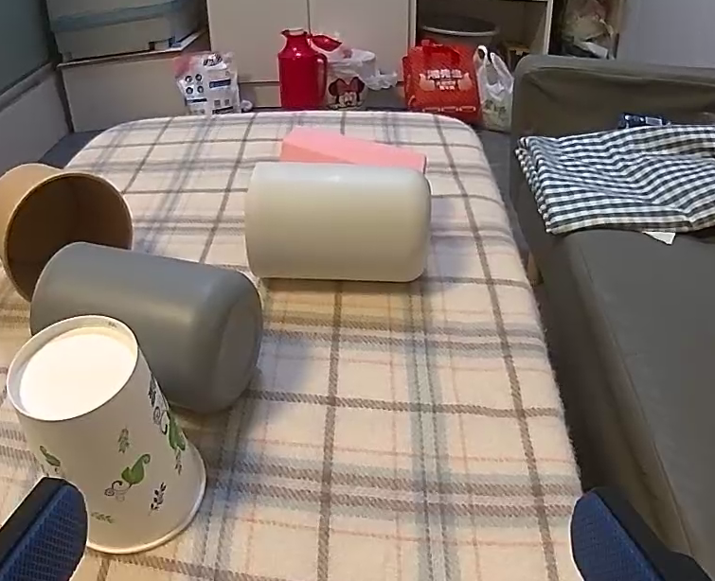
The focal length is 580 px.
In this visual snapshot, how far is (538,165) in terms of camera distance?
90.7 centimetres

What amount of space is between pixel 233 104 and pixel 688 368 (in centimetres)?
167.7

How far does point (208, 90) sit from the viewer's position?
1830mm

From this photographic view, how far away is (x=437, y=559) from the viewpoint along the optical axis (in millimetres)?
215

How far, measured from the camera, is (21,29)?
5.235 feet

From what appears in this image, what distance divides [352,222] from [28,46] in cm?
193.3

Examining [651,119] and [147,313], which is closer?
[147,313]

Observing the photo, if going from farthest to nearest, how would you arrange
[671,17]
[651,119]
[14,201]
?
[671,17] > [651,119] > [14,201]

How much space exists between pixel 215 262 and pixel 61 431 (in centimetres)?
21.4

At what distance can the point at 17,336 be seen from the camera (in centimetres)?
31.8

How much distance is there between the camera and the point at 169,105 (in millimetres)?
1916

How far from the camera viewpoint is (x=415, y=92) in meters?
1.792

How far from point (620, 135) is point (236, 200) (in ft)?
2.538

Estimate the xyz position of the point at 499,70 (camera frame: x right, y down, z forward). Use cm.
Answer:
(46.2, -71.2, 175.8)

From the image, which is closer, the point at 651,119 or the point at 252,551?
the point at 252,551

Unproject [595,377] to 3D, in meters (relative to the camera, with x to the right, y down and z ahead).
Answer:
(0.282, 0.100, 0.647)

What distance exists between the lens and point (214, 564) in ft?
0.696
